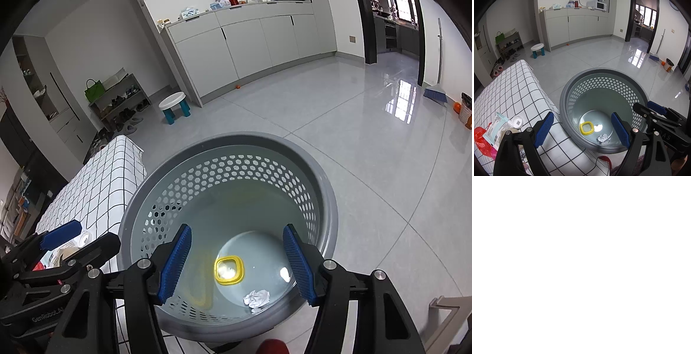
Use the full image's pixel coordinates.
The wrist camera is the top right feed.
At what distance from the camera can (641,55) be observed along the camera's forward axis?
1.44 metres

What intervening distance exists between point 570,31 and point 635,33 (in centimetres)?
338.2

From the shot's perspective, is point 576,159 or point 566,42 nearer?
point 576,159

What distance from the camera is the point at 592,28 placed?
5.116 feet

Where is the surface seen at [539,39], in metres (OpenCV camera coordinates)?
(-1.469, -1.723, 2.140)

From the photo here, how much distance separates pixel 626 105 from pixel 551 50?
156.0 centimetres

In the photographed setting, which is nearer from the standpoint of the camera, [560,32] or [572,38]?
[560,32]

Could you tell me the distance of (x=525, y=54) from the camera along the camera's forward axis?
147.6 cm

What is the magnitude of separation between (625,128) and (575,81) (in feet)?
0.66

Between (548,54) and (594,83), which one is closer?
(594,83)

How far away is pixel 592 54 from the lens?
1.28 m

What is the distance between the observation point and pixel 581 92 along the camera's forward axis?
0.31 meters

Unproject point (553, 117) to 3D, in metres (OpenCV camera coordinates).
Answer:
(-0.042, 0.040, 0.111)

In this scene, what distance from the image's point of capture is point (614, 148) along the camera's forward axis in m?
0.13

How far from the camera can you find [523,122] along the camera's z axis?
0.18 m

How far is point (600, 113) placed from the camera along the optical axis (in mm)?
442

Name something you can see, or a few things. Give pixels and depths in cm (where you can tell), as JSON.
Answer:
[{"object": "black-and-white checked cloth", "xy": [508, 92]}, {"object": "white packet", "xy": [496, 128]}, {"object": "grey perforated basket", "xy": [604, 83], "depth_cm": 32.3}, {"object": "yellow-rimmed clear lid", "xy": [587, 126]}, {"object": "shoe rack", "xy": [508, 44]}, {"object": "red bag", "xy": [480, 140]}]

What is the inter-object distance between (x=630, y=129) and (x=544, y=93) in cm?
28.9
